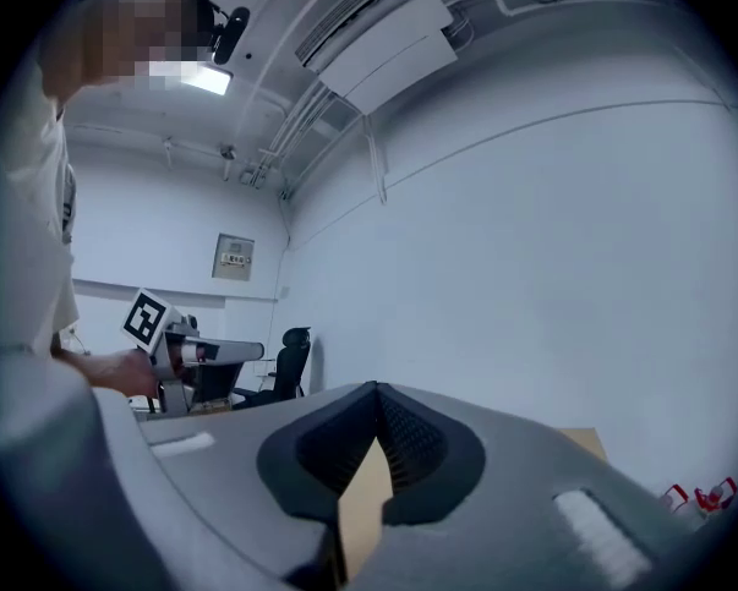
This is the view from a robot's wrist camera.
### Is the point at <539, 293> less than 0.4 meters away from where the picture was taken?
no

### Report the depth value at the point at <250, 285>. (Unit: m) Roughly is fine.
2.00 meters from the camera.

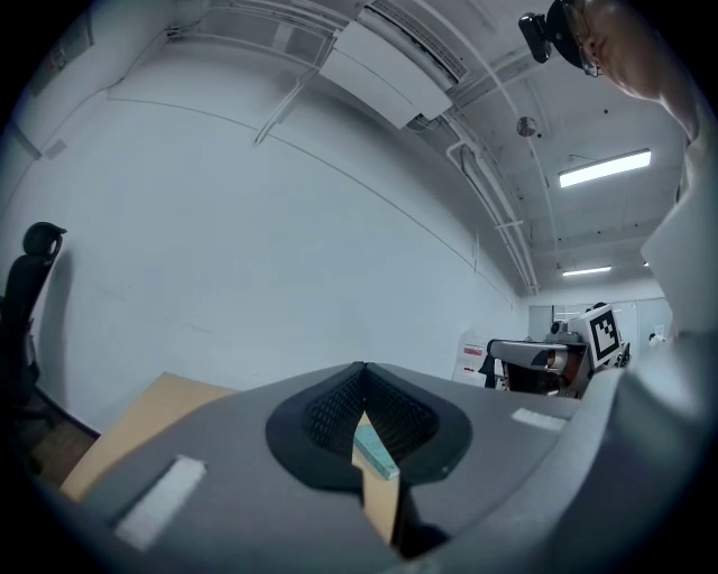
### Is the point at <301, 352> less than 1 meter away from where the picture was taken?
yes

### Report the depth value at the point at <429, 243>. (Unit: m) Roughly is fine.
1.44 meters from the camera.

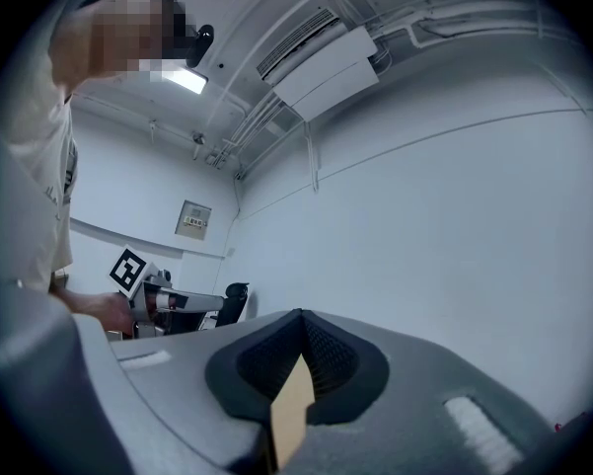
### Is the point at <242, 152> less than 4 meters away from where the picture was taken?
yes

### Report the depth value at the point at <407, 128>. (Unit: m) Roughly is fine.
0.77 meters from the camera.

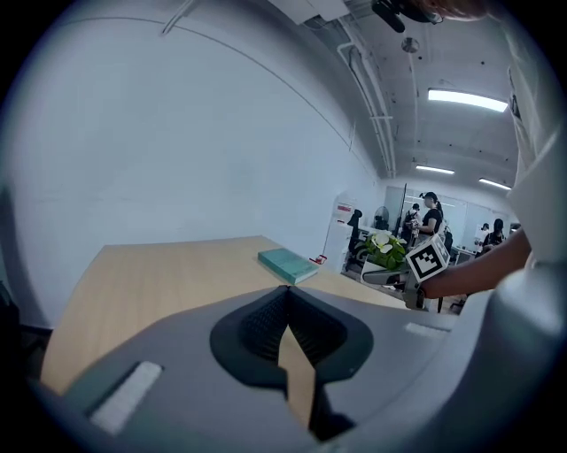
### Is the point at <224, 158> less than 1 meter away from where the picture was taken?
yes

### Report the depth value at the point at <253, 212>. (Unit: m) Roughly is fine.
0.98 meters from the camera.

